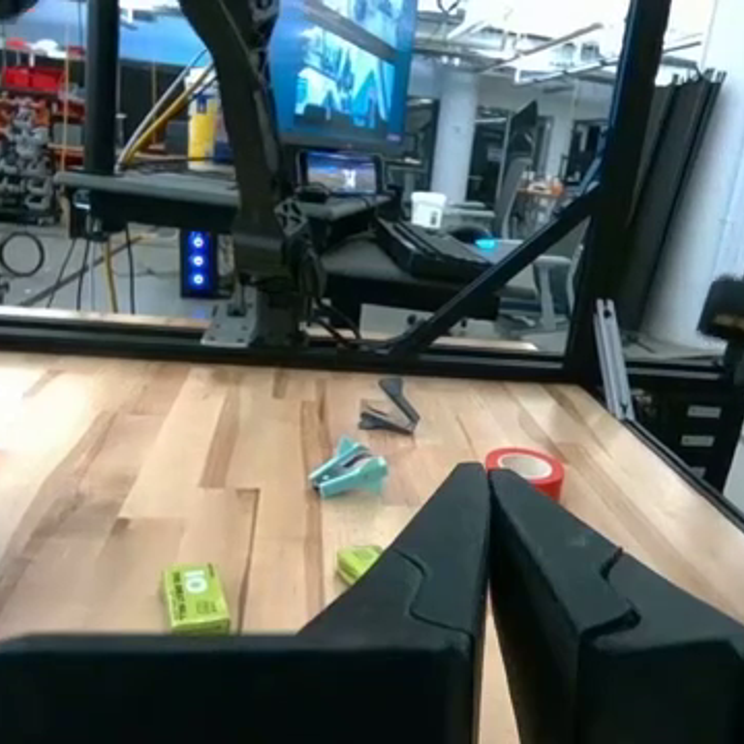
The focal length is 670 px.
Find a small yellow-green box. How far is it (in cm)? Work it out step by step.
Location: (193, 585)
Edges: (167, 606), (224, 595)
Apparent span = sqrt((224 - 167)^2 + (606 - 595)^2) = 58 px
Physical span: about 3.0 cm
Distance = focal length * physical span / apparent span = 670 * 3.0 / 58 = 34.7 cm
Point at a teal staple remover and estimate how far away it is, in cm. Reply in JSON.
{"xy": [352, 472], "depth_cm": 51.3}
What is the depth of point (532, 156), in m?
3.930
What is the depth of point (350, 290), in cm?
93.4
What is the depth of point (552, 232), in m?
0.764
